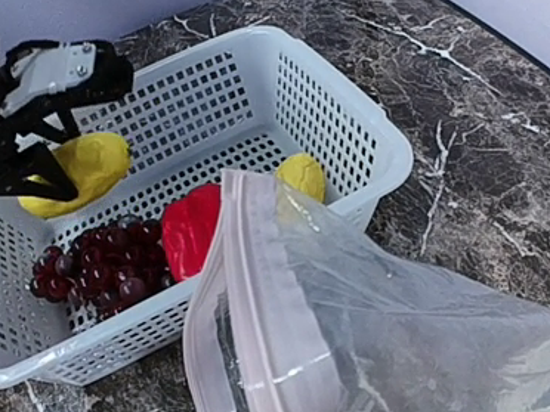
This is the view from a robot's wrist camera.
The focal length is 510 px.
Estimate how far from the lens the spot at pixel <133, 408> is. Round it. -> approximately 36 centimetres
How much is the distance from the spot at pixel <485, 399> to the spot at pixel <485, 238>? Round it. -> approximately 17 centimetres
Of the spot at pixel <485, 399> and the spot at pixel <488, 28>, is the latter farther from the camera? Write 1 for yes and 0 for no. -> 1
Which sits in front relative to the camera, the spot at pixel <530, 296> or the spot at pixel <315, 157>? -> the spot at pixel <530, 296>
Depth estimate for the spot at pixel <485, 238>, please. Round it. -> approximately 40 centimetres
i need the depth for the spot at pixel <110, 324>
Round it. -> approximately 29 centimetres
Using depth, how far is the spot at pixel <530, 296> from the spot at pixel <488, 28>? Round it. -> approximately 42 centimetres
